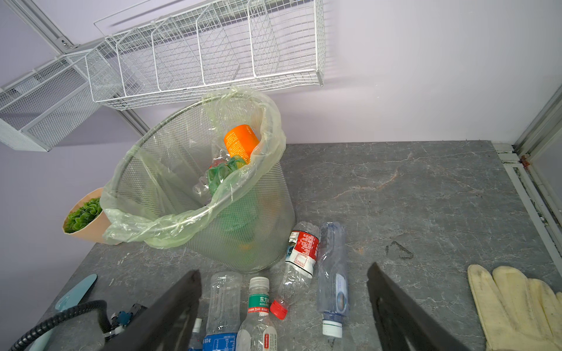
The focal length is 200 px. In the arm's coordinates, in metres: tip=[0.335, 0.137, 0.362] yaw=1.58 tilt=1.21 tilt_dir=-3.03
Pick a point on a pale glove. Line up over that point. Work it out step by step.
Pale glove: pixel (518, 304)
Spot straight below the gripper: (332, 334)
Gap right in the picture ≈ 0.287 m
Gap up in the picture ≈ 0.027 m
Picture right, in the arm's axes = (cos(yaw), sin(yaw)) = (cos(1.58), sin(1.58)) = (-0.009, 1.000)
Picture up, in the arm's axes = (-sin(yaw), cos(yaw)) = (-1.000, -0.009)
Move = gap right · picture right + gap up · picture up = 0.287 · (-0.009, 1.000) + 0.027 · (-1.000, -0.009) = (-0.030, 0.287) m
Goal = tip + move = (0.335, 0.137) + (-0.030, 0.287) = (0.305, 0.424) m
Length of the move = √((-0.030)² + 0.287²) = 0.289 m
Lined up already (within 0.02 m)? 0.289 ≥ 0.02, so no
